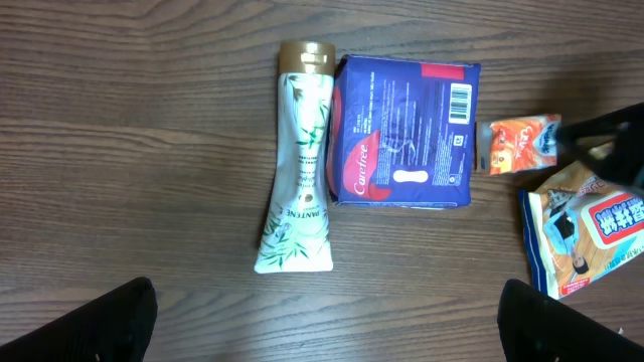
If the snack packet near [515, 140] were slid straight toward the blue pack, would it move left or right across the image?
left

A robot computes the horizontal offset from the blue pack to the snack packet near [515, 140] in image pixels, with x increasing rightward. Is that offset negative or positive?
positive

